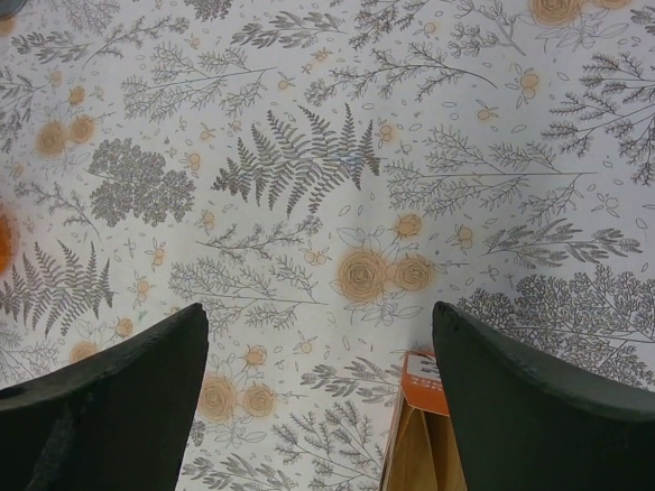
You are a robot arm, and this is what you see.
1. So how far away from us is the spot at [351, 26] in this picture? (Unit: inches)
15.4
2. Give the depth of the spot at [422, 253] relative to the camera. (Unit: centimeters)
35.6
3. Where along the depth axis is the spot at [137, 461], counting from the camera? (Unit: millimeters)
91
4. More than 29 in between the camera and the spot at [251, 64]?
No
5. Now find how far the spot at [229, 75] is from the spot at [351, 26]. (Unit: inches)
4.8
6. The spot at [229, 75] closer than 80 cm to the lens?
Yes
